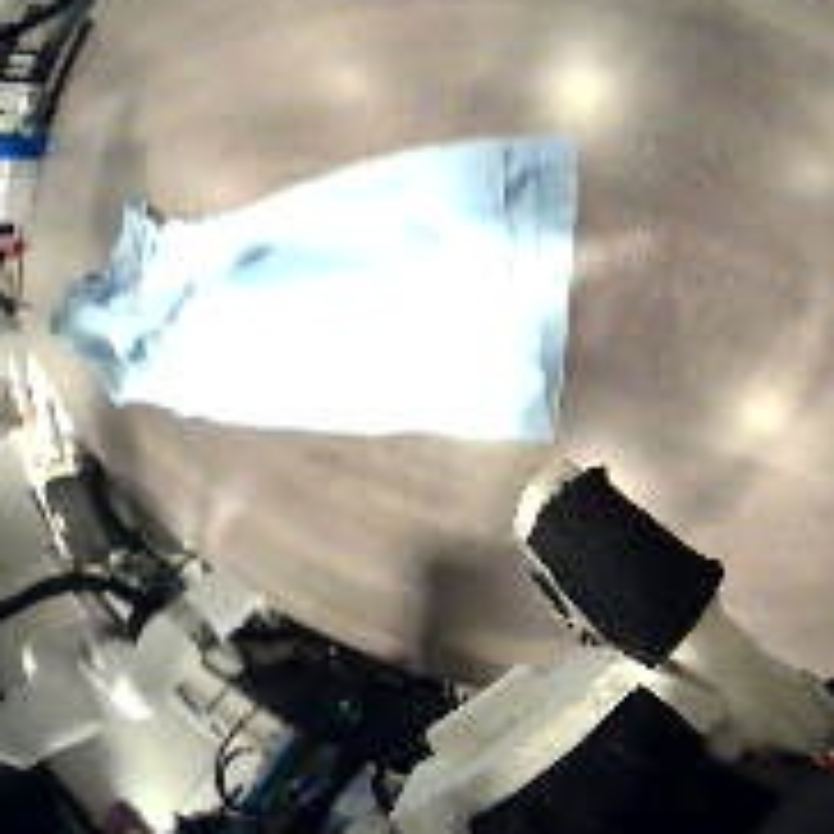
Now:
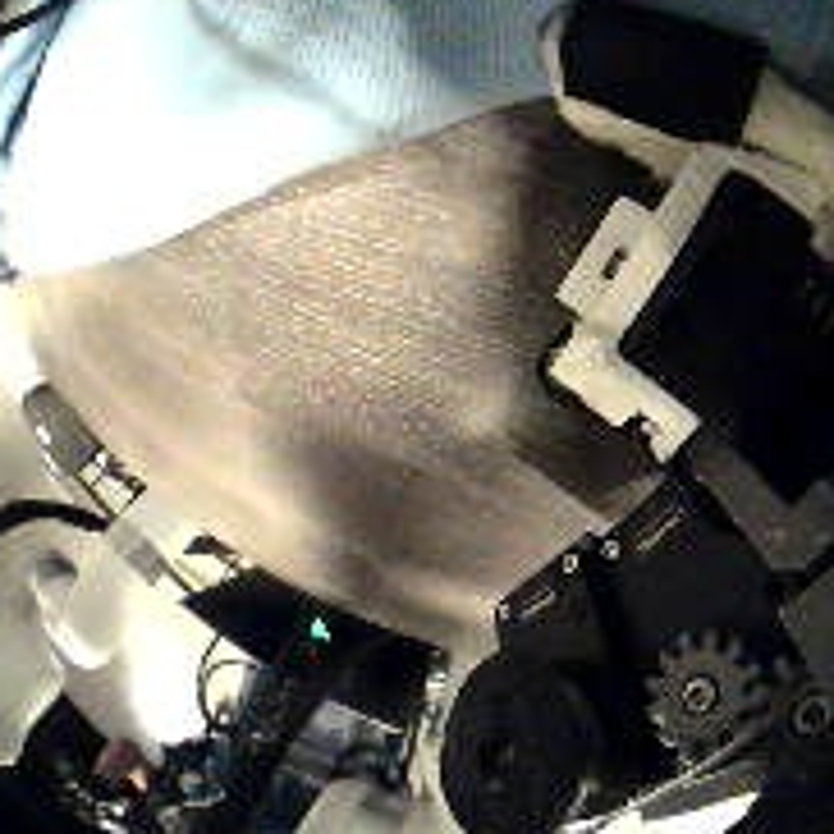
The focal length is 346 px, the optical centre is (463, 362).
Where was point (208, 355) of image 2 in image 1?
[347, 482]
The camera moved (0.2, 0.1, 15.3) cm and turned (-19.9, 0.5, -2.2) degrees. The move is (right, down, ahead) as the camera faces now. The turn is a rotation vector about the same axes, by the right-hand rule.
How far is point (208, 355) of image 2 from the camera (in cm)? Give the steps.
Same point in image 1: (347, 482)
Lens distortion: too large to triangulate
Depth by eye ≈ 11.1 cm
